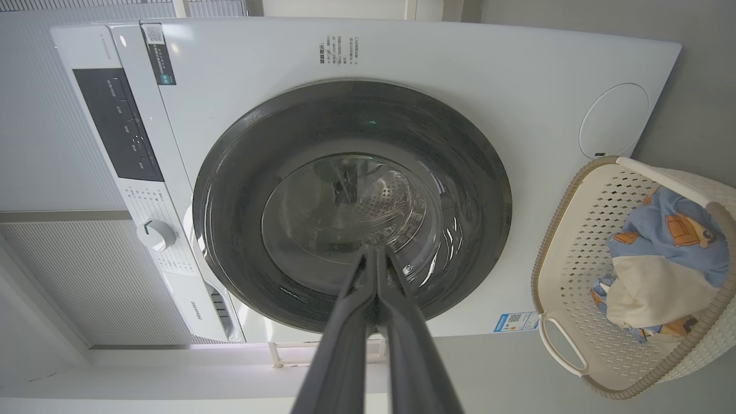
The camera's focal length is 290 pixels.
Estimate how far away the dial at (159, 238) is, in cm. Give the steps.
Real size ≈ 5.1 cm
Edge pixels: (144, 223), (168, 247)
Size in the image = sqrt((168 - 144)^2 + (247 - 223)^2) = 34 px
Distance = focal length * real size / size in the image = 290 * 5.1 / 34 = 43.5 cm
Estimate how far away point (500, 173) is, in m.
0.379
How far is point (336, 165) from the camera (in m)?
0.442
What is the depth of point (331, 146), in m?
0.370
